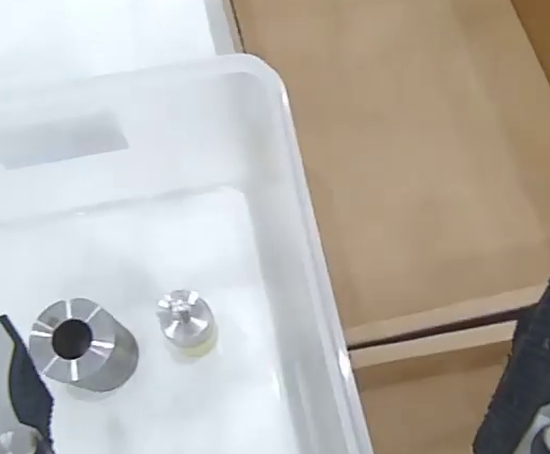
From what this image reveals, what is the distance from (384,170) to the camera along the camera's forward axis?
1.036 feet

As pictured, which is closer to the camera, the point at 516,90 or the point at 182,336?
the point at 182,336

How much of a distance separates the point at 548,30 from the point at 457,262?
17.7 centimetres

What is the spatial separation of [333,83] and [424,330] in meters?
0.187

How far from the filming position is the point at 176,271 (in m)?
0.290

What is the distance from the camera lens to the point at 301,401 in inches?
10.23

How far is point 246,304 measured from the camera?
0.283 metres

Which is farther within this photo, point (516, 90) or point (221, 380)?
point (516, 90)

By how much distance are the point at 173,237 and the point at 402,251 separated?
133 millimetres

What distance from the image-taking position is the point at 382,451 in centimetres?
25.3

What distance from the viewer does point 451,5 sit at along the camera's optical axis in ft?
1.208

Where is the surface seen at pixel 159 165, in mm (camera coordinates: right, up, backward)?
(-63, 32, -281)

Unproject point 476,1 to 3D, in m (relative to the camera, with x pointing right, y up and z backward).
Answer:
(0.143, 0.160, -0.371)

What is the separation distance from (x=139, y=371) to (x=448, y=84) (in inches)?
10.43

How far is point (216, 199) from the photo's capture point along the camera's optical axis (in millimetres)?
306

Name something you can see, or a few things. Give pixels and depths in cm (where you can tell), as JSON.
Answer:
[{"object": "smaller stud", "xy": [186, 321], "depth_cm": 22.9}, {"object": "clear plastic tray", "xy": [65, 98]}]

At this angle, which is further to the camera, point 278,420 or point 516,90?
point 516,90

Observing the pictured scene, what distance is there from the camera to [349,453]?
0.534ft
